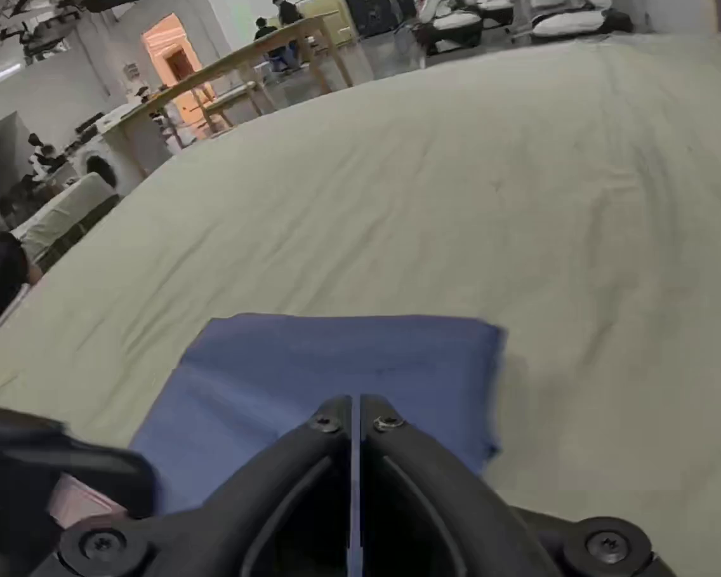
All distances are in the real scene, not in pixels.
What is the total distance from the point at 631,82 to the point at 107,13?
8.986 meters

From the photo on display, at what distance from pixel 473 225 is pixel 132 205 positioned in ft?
3.370

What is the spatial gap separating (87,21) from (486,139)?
867.4cm

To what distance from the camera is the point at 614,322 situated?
0.193 metres

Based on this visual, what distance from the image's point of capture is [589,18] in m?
1.480

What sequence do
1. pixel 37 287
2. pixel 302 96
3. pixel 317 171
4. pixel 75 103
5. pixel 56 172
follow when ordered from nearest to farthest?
pixel 317 171
pixel 37 287
pixel 56 172
pixel 302 96
pixel 75 103

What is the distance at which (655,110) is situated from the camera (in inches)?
13.32

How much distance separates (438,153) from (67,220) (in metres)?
1.992

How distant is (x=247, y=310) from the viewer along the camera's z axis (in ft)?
1.094

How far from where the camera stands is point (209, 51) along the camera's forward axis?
5.604 meters

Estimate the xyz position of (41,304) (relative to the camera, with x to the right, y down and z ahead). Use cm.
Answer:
(-75.0, 6.3, 63.3)

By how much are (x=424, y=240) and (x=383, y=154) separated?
23.1 cm

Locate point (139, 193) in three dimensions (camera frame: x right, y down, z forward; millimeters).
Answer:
(-731, -298, 1016)

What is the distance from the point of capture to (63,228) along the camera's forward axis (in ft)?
4.817

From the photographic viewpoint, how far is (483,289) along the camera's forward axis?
0.255 meters

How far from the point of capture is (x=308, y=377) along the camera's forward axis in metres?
0.221

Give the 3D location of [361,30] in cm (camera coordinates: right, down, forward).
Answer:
(4.0, -555.1, 643.1)

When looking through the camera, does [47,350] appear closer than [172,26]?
Yes

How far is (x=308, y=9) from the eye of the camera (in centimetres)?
599.9

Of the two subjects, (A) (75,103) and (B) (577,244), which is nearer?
(B) (577,244)

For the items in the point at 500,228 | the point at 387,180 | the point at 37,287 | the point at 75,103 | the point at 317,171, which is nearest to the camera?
the point at 500,228

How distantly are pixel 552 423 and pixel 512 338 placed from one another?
0.207 ft

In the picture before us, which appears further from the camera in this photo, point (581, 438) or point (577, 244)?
point (577, 244)
